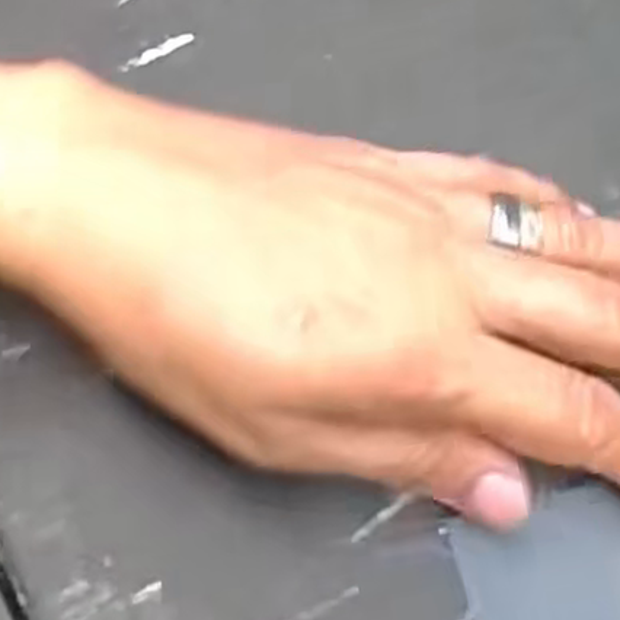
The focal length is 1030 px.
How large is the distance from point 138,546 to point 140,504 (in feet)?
0.036

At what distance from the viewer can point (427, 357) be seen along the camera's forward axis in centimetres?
23.0

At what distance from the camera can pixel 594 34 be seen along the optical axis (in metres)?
0.368

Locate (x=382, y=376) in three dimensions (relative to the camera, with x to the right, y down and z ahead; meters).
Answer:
(0.015, 0.014, 0.227)

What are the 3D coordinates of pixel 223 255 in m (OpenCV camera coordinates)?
(-0.019, -0.012, 0.227)

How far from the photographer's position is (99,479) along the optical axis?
0.288 metres

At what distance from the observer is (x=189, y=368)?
0.756ft

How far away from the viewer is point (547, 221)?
0.263 metres

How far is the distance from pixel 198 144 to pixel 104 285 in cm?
4.1

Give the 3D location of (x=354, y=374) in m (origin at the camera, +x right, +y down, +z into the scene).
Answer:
(0.009, 0.013, 0.227)

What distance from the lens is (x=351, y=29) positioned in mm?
361

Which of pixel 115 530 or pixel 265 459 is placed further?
pixel 115 530

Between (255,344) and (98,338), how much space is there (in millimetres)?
38

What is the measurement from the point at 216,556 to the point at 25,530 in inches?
2.01

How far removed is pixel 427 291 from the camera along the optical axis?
0.771 feet

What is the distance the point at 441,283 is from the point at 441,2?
17.0 cm

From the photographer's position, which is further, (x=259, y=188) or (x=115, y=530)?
(x=115, y=530)

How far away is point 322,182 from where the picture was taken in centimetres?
24.0

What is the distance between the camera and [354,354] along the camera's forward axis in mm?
227

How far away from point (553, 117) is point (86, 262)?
195mm
